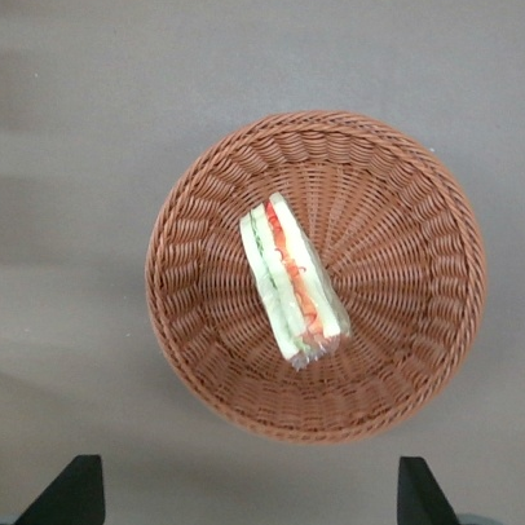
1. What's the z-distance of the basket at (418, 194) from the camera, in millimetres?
434
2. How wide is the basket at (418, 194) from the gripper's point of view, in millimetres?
292
